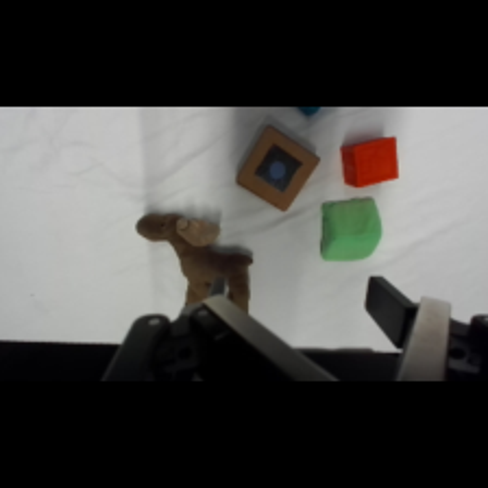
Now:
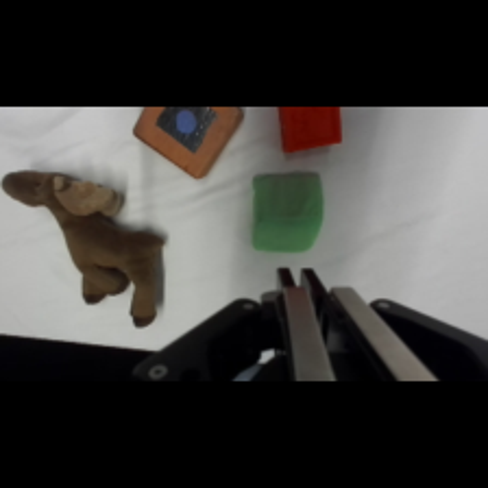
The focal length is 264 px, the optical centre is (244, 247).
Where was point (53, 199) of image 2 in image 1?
[175, 235]
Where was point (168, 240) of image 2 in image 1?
[253, 258]
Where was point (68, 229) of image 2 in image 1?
[185, 257]
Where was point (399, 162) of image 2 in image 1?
[436, 184]
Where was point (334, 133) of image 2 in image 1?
[393, 172]
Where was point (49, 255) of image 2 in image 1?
[155, 277]
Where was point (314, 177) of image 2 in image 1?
[370, 201]
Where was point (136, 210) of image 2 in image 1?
[227, 236]
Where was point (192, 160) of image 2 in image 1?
[281, 197]
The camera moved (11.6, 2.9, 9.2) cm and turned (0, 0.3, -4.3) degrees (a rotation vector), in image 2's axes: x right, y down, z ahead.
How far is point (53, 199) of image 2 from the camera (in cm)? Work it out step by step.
Same point in image 1: (175, 235)
Lens distortion: small
Corrected for the turn = (175, 235) rotated by (0, -0.3, 4.3) degrees = (175, 230)
Parallax in x = 175 − 53 = 122 px
Pixels from centre = 175 − 244 = -69 px
Depth = (focal length × move right − pixels from centre × move ahead) ÷ parallax = (264 × 11.6 − (-69) × 9.2) ÷ 122 = (3062.4 − (-634.8)) ÷ 122 = 3697.2 ÷ 122 = 30.3 cm
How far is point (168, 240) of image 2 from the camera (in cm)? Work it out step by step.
Same point in image 1: (253, 258)
Lens distortion: small
Corrected for the turn = (253, 258) rotated by (0, -0.3, 4.3) degrees = (251, 259)
Parallax in x = 251 − 168 = 83 px
Pixels from centre = 251 − 244 = 7 px
Depth = (focal length × move right − pixels from centre × move ahead) ÷ parallax = (264 × 11.6 − 7 × 9.2) ÷ 83 = (3062.4 − 64.4) ÷ 83 = 2998 ÷ 83 = 36.1 cm
